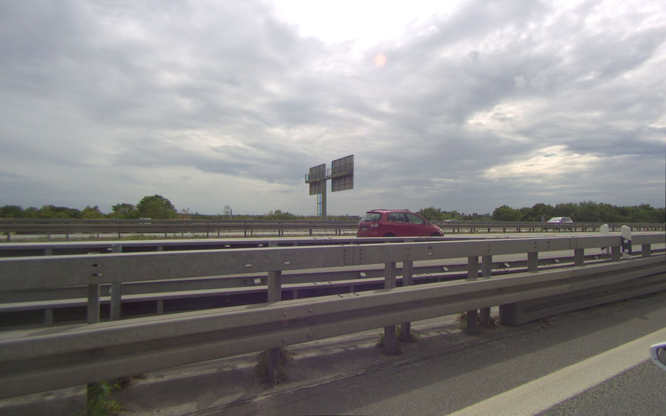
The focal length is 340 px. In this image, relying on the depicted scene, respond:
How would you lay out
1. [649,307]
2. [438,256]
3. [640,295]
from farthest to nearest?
1. [640,295]
2. [649,307]
3. [438,256]

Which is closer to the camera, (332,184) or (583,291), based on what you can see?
(583,291)

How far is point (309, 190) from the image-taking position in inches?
2173

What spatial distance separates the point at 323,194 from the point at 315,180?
4.62m

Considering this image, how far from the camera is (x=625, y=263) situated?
233 inches

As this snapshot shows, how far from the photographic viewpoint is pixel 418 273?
4359 mm

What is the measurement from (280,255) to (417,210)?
69.1m

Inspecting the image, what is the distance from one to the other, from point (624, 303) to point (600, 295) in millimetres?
536

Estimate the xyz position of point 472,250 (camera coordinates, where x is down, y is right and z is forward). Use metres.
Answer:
(0.47, 1.66, 4.13)

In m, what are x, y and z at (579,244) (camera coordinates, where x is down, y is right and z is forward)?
(0.52, 3.84, 5.37)

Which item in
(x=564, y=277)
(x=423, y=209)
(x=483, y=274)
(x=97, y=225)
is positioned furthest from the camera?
(x=423, y=209)

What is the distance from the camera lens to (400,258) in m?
3.56

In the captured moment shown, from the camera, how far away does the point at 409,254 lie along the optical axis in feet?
11.9

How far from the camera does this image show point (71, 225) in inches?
604

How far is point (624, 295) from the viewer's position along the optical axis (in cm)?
644

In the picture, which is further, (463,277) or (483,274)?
(483,274)

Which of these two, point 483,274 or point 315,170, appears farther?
point 315,170

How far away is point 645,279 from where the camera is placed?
6588 millimetres

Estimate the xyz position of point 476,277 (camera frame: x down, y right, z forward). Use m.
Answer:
(0.80, 1.74, 4.23)

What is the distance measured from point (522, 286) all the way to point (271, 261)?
334cm

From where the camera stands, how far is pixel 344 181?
45236 mm

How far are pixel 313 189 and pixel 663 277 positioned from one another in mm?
48320

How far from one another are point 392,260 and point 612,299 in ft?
16.8
